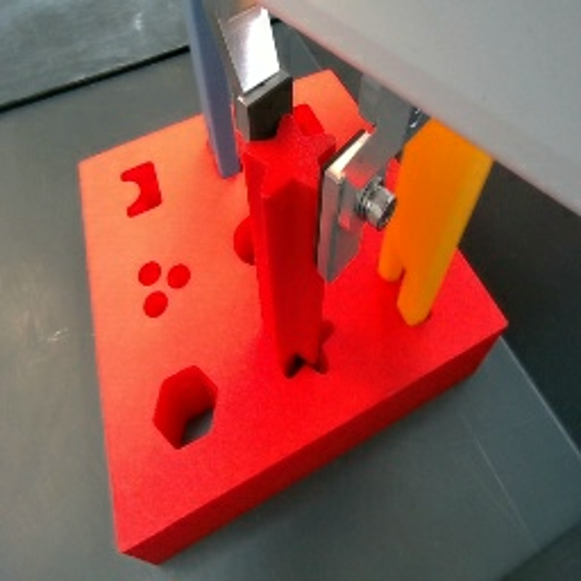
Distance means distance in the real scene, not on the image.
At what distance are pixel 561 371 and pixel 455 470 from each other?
85 millimetres

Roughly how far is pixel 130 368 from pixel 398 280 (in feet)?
0.552

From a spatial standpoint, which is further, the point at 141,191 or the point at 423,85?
the point at 141,191

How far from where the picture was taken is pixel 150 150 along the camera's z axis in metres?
0.289

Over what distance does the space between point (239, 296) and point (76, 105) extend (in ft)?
1.072

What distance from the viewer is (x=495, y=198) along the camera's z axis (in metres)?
0.249

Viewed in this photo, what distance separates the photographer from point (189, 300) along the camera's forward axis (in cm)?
22.4

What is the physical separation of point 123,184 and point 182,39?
24.2 cm

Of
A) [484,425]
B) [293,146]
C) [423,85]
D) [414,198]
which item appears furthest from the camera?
[484,425]

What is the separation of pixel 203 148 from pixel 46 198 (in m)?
0.177

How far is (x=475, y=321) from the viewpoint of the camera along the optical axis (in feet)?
0.694

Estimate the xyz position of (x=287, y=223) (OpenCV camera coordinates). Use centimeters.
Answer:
(0.1, -1.9, 13.6)

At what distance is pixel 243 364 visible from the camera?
20.4cm

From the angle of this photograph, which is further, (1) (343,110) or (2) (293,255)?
(1) (343,110)

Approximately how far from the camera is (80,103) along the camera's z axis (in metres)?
0.409

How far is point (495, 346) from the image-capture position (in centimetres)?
25.8

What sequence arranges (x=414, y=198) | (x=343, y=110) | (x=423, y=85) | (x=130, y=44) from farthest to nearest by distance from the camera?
1. (x=130, y=44)
2. (x=343, y=110)
3. (x=414, y=198)
4. (x=423, y=85)

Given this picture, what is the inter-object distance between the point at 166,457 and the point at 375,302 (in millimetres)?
136

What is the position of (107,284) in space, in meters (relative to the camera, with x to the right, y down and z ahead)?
(-0.116, -0.003, 0.232)

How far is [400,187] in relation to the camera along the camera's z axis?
0.604 ft

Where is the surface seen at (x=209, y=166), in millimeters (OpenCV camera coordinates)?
(-58, -73, 278)

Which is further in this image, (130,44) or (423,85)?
(130,44)

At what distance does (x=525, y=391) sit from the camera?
242mm
